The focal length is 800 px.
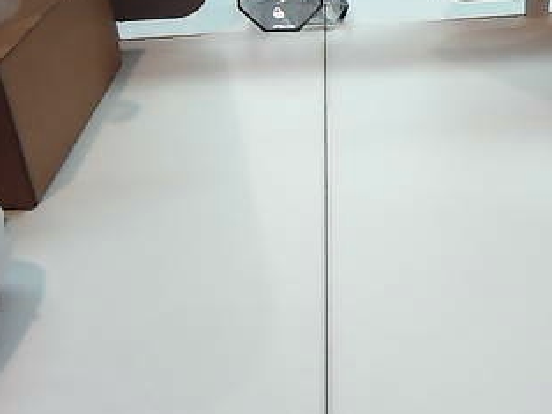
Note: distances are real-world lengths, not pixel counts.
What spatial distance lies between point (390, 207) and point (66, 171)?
0.215 meters

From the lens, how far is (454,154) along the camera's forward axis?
1.650ft

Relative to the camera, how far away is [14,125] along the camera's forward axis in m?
0.482

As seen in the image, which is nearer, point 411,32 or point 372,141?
point 372,141

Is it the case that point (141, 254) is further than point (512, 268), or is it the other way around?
point (141, 254)

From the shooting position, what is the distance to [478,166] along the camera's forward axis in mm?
486

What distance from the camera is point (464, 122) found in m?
0.539

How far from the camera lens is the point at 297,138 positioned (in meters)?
0.547

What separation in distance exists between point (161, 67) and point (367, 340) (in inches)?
15.56

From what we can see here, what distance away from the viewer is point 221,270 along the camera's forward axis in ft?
1.390

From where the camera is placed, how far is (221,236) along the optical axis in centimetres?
45.2

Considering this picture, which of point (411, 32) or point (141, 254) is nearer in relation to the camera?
point (141, 254)

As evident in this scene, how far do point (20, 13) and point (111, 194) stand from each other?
0.458 ft

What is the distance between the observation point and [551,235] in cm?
41.5

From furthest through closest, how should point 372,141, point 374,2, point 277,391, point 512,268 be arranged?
point 374,2 → point 372,141 → point 512,268 → point 277,391

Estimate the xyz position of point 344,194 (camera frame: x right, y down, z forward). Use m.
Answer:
(0.040, -0.007, 0.475)

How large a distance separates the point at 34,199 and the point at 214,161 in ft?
0.353

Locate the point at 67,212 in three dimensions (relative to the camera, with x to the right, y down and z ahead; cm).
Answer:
(-12.0, 0.2, 49.6)

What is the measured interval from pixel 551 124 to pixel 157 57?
13.84 inches

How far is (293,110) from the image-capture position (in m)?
0.586

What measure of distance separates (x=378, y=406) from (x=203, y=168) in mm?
238

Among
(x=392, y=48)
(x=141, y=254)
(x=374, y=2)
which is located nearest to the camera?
(x=141, y=254)

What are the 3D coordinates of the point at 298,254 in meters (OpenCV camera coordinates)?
(0.012, 0.025, 0.428)
